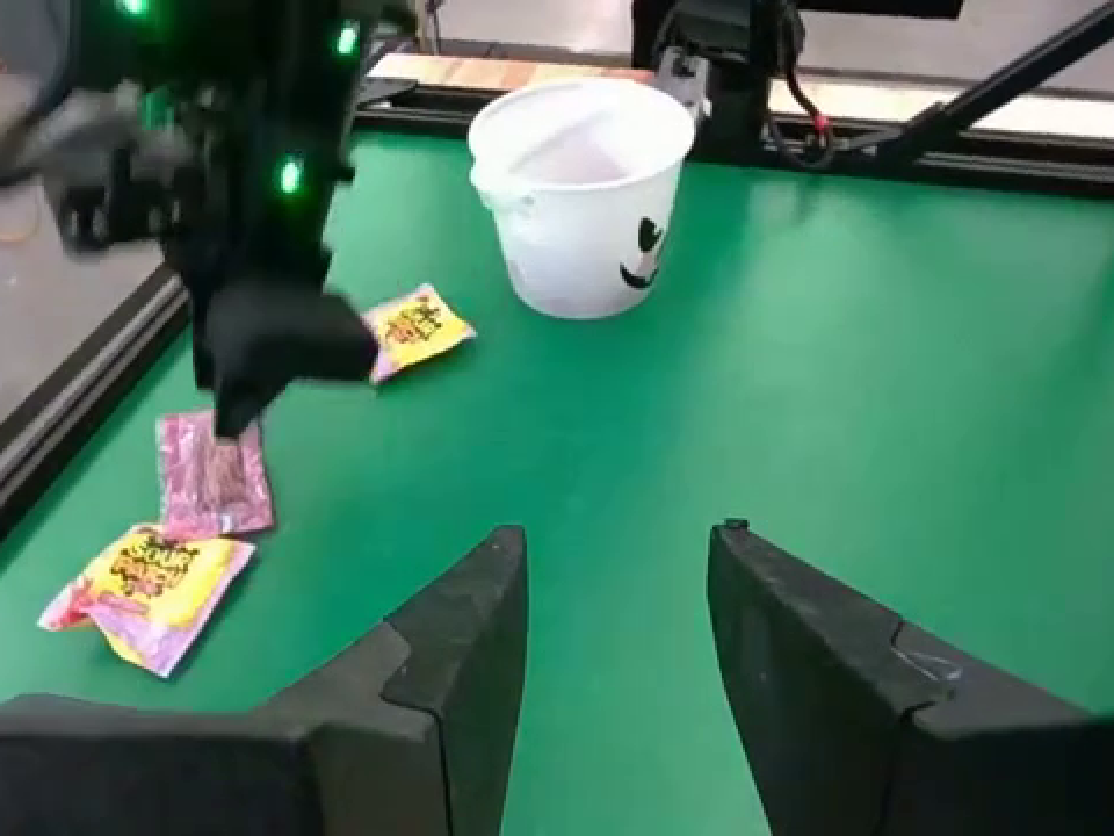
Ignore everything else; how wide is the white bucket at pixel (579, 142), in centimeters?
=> 12.1 cm.
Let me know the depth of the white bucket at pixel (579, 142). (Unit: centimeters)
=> 55.4 cm.
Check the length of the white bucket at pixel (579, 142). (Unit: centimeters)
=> 17.1 cm.
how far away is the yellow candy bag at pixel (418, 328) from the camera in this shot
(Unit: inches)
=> 20.5 in.
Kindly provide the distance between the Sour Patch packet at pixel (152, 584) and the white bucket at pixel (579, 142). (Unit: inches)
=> 16.0 in.
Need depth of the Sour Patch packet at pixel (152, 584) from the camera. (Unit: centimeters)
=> 39.4 cm.
